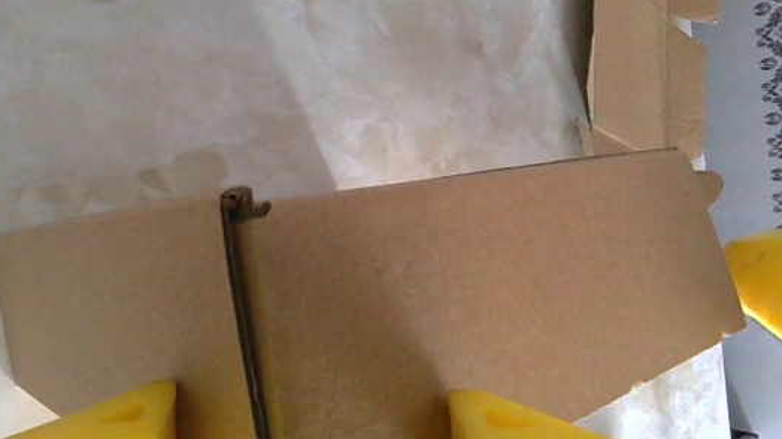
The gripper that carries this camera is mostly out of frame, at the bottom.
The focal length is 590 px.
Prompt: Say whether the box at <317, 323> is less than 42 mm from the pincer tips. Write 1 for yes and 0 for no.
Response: 1

